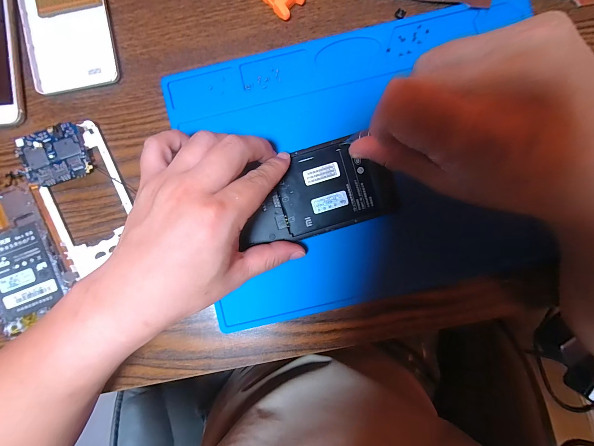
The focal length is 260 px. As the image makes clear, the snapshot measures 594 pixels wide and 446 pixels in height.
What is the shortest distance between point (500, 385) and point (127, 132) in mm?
621

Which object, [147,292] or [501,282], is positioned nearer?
[147,292]

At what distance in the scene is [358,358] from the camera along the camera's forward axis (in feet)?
1.145

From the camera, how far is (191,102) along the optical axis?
0.230 m

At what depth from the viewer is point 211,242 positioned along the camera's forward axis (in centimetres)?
16.1

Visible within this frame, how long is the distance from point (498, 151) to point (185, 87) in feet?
0.769

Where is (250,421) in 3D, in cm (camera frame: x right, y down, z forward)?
(-4.6, 19.8, 26.4)

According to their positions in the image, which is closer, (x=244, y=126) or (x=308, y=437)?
(x=244, y=126)

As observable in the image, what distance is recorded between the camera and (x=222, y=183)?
17.5cm

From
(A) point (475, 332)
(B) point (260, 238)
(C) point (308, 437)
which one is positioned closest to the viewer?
(B) point (260, 238)

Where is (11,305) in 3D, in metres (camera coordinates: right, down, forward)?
(-0.249, 0.072, 0.230)

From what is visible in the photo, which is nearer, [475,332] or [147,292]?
[147,292]

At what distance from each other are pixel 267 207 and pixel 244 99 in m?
0.098

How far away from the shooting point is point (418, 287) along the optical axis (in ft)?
0.786

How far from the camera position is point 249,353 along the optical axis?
0.236 meters

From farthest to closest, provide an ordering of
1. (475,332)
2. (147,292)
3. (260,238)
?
1. (475,332)
2. (260,238)
3. (147,292)

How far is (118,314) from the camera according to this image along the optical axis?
0.162 metres

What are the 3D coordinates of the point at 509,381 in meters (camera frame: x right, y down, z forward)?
(0.337, 0.251, 0.418)

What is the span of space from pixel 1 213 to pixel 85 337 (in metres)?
0.167

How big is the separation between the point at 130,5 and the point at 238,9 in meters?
0.094

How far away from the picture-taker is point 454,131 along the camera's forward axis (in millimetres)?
109

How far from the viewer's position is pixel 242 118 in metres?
0.233

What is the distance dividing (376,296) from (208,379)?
40.1 centimetres
